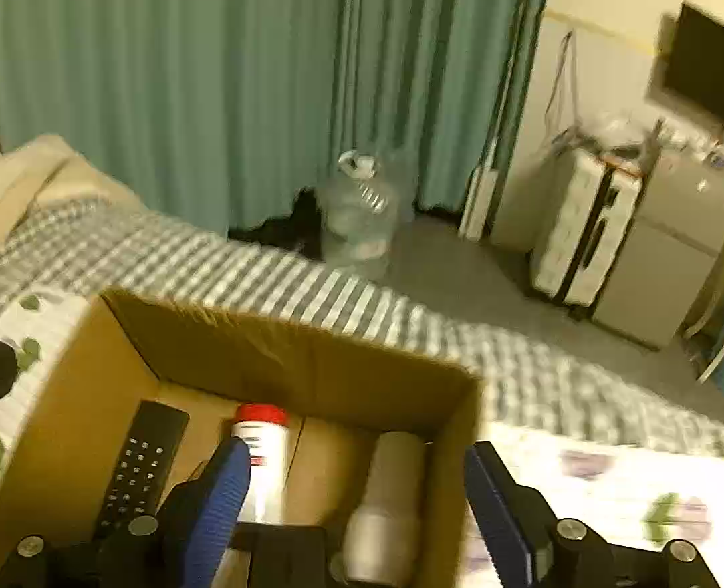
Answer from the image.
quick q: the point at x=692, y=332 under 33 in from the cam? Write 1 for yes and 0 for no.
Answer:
0
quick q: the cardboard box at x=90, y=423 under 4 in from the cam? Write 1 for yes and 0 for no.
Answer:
0
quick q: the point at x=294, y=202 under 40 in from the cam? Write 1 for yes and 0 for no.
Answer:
0
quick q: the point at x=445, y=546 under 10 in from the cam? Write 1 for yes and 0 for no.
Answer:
1
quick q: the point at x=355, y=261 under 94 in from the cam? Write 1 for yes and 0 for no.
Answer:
1
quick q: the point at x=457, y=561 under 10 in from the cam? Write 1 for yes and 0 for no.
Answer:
1
